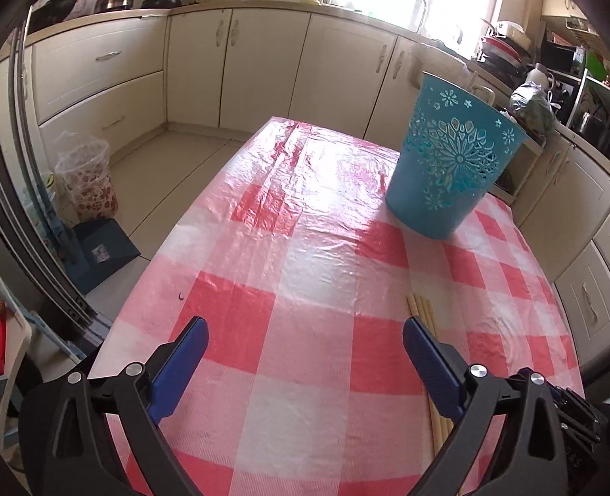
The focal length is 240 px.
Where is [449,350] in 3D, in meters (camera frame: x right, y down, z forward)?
(0.057, 0.040, 0.078)

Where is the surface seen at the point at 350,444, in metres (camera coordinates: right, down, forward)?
(0.025, 0.109, 0.101)

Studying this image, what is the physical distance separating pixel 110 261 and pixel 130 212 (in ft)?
0.84

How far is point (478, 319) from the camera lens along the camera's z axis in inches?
7.22

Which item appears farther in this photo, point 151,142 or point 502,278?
point 151,142

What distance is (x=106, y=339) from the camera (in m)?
0.10

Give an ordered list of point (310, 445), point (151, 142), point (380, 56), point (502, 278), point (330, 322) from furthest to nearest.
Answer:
point (151, 142), point (380, 56), point (502, 278), point (330, 322), point (310, 445)

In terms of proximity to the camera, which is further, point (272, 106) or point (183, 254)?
point (272, 106)

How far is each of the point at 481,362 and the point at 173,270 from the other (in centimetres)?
25.5

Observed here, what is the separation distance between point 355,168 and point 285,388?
0.921 ft

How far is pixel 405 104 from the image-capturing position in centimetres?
87.7

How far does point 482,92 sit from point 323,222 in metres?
0.97

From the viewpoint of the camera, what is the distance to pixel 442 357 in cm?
7.4

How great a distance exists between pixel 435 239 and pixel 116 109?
127.5cm

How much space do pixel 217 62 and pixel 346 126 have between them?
71.7 centimetres

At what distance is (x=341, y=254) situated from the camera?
0.662 ft

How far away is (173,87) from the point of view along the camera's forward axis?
0.98m

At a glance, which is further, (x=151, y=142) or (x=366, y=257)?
(x=151, y=142)

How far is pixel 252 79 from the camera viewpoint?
93.0 centimetres

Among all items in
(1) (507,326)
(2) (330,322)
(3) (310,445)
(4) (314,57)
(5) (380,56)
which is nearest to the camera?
(3) (310,445)

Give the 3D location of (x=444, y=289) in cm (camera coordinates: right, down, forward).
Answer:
(13.1, 3.9, 20.0)

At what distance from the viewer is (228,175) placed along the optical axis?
0.23 m

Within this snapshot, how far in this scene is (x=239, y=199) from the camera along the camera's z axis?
0.709ft
